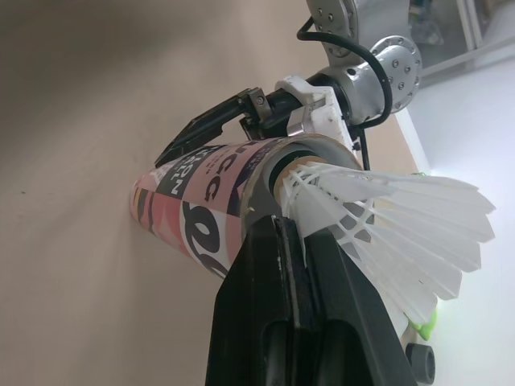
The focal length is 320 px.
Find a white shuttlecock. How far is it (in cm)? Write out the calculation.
Pixel: (412, 231)
Edge pixels: (329, 165), (465, 271)
Size in pixels = sqrt((465 - 329)^2 + (271 - 165)^2) = 172 px
True size: about 5.3 cm
Distance = focal length * true size / size in pixels = 320 * 5.3 / 172 = 9.9 cm
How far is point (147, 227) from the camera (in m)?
0.192
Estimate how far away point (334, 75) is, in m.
0.225
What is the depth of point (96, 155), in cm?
22.7
